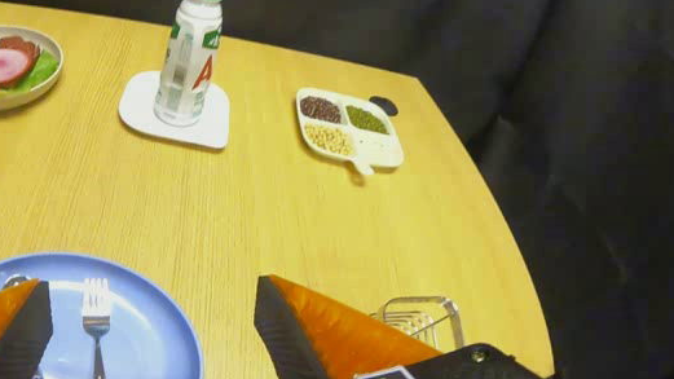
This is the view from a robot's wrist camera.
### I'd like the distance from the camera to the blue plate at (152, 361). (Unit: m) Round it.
Approximately 0.26 m

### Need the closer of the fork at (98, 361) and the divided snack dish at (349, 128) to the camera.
The fork

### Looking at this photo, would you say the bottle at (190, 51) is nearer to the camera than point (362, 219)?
Yes

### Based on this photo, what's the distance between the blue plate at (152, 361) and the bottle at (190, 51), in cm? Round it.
Approximately 34 cm

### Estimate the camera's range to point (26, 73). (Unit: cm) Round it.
Approximately 37 cm

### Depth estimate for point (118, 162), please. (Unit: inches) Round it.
Approximately 15 in

